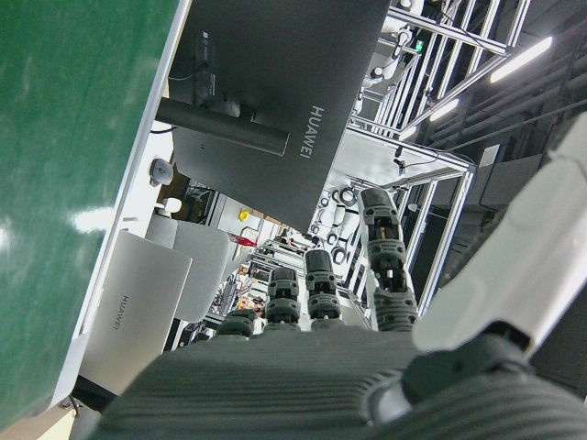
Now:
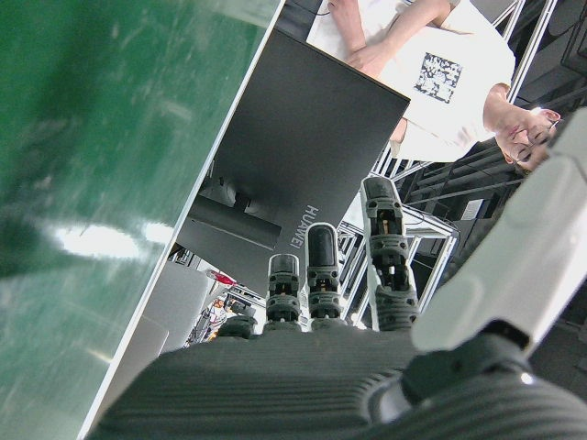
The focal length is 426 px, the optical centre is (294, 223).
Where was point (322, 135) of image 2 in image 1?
[318, 22]
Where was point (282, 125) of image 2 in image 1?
[277, 18]
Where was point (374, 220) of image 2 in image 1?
moved
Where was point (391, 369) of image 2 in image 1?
on the gripper
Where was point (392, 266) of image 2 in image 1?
moved
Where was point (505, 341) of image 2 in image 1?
on the gripper
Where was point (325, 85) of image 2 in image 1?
out of view
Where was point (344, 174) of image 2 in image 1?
[345, 63]
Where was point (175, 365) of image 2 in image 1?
on the gripper
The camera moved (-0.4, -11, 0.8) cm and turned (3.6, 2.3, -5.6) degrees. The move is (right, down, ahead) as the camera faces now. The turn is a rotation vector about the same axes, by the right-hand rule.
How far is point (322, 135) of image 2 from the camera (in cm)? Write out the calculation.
Same point in image 1: (318, 22)
Lens distortion: small
With the camera's turn undone = (318, 22) rotated by (-3.6, -2.3, 5.6) degrees = (318, 57)
Disparity in y = 57 - 135 = -78 px
Pixels from centre = 57 - 223 = -166 px
Depth = (focal length · move down - pixels from centre · move ahead) / disparity = (426 · (-11) - (-166) · 0.8) / (-78) = (-4686 - (-132.8)) / (-78) = -4553.2 / (-78) = 58.4 cm
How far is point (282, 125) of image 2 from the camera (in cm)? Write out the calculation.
Same point in image 1: (277, 18)
Lens distortion: small
With the camera's turn undone = (277, 18) rotated by (-3.6, -2.3, 5.6) degrees = (279, 48)
Disparity in y = 48 - 125 = -77 px
Pixels from centre = 48 - 223 = -175 px
Depth = (focal length · move down - pixels from centre · move ahead) / disparity = (426 · (-11) - (-175) · 0.8) / (-77) = (-4686 - (-140)) / (-77) = -4546 / (-77) = 59.0 cm
